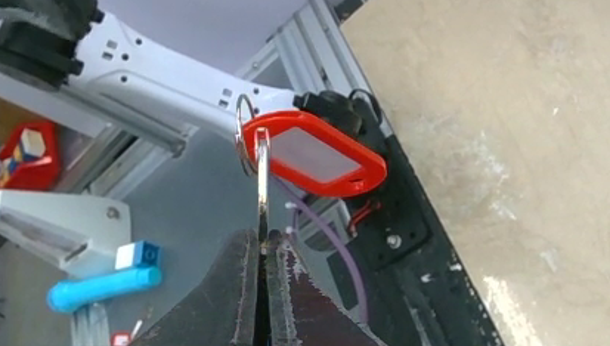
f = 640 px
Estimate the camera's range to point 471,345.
roughly 22.2in

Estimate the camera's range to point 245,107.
roughly 22.2in

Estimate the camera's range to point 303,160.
roughly 22.3in

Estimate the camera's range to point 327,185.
roughly 23.7in

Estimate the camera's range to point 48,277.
roughly 104.6in

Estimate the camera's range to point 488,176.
roughly 24.2in

